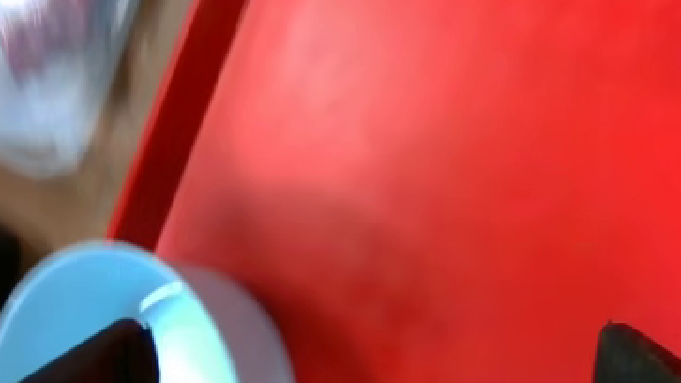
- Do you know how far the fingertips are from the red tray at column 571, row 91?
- Approximately 0.121 meters.
